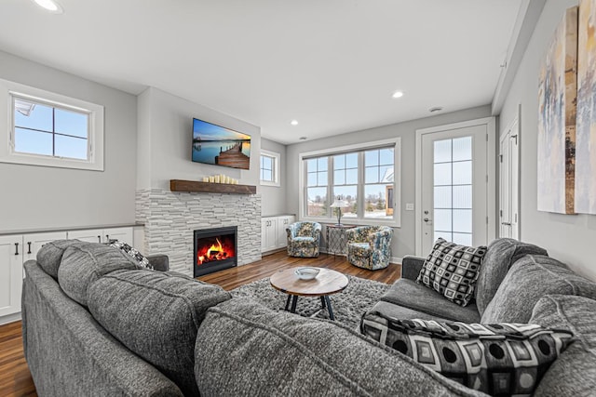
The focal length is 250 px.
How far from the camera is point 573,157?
1.14 m

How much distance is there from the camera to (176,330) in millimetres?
601

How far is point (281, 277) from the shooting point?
7.64ft

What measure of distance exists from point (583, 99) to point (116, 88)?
436 centimetres

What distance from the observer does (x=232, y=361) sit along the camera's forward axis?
49cm

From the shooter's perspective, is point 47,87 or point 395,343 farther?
point 47,87

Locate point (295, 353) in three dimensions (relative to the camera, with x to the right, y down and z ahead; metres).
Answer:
(0.00, 0.28, 0.44)

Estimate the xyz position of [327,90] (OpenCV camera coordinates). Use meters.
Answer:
(0.39, -1.43, 3.25)

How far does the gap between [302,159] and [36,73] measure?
14.3ft

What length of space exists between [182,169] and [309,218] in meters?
3.07

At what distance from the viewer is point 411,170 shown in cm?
435

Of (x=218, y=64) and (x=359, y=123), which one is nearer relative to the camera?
(x=218, y=64)

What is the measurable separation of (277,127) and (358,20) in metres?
2.98

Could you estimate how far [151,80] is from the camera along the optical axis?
3.02 m

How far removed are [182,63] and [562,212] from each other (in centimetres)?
333

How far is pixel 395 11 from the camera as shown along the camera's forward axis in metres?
1.90

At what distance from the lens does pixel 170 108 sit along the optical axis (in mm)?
3404

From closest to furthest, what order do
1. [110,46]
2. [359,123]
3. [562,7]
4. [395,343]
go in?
[395,343], [562,7], [110,46], [359,123]

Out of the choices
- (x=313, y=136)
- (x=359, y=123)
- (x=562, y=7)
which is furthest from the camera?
(x=313, y=136)

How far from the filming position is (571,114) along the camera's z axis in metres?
1.15

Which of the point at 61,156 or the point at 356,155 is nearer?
the point at 61,156

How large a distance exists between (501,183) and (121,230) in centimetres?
498

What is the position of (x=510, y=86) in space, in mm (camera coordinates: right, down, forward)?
(2359, -1239, 2717)
